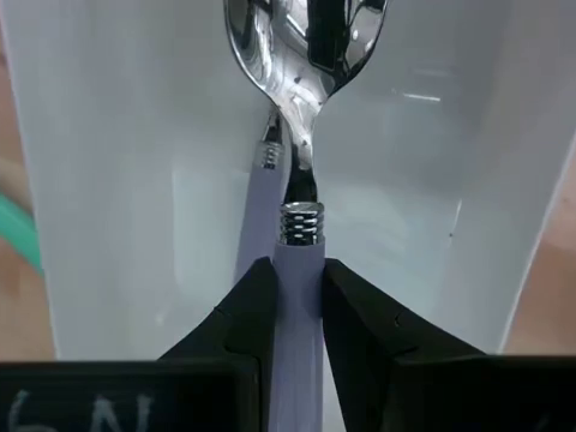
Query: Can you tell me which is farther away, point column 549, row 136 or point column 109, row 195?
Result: point column 109, row 195
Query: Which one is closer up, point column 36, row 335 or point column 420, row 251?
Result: point column 420, row 251
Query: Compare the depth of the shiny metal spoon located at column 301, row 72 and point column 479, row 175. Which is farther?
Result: point column 479, row 175
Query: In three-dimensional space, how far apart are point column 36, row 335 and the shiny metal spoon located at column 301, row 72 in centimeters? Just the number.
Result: 22.2
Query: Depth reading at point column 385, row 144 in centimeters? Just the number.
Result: 15.3
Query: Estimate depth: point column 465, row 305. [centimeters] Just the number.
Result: 16.9
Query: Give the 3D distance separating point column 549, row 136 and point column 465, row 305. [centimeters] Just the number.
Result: 7.4
